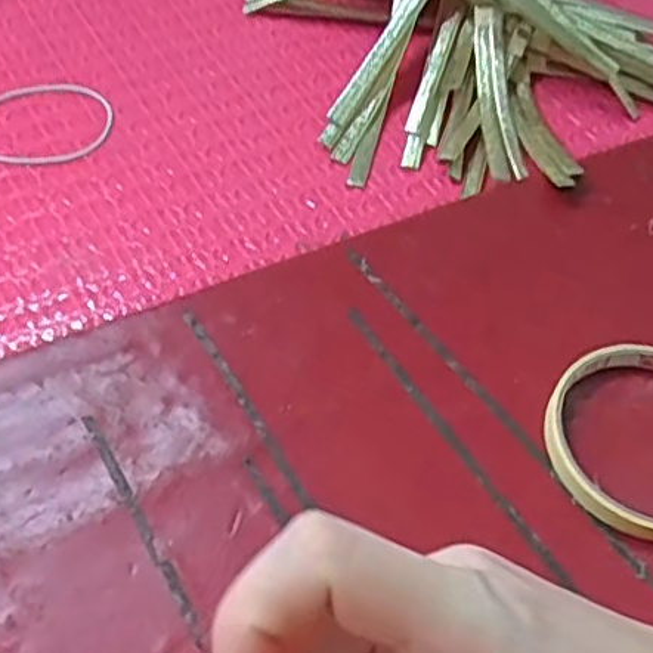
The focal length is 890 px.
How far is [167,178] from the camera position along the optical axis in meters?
0.452

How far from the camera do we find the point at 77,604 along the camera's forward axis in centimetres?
29.3

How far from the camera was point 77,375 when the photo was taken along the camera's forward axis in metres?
0.348

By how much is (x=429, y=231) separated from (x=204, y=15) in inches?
8.88

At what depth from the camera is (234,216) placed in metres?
0.439

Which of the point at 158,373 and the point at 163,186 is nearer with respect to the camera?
the point at 158,373

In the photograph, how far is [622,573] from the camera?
31.4 centimetres

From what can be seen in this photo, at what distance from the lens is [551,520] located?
32.5 cm

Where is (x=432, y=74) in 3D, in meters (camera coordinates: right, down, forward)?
(0.059, -0.139, 0.501)

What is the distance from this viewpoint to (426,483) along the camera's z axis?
1.086ft

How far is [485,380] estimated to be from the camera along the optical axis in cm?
36.1

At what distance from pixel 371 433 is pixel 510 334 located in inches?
3.18

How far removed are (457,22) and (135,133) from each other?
0.616 ft

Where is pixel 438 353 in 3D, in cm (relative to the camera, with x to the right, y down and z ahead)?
(4.6, 1.1, 36.9)

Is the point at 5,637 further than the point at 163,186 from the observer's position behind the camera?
No

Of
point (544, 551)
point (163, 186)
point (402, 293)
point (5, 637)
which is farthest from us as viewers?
point (163, 186)

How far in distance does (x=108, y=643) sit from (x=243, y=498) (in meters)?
0.067

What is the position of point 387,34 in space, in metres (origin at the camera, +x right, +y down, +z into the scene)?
(0.034, -0.160, 0.499)

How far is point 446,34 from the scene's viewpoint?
50.3cm

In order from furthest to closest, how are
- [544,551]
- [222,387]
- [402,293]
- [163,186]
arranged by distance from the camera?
[163,186] → [402,293] → [222,387] → [544,551]

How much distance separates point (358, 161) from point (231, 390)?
0.171 meters

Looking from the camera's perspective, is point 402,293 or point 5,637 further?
point 402,293

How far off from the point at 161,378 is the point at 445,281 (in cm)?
13.4
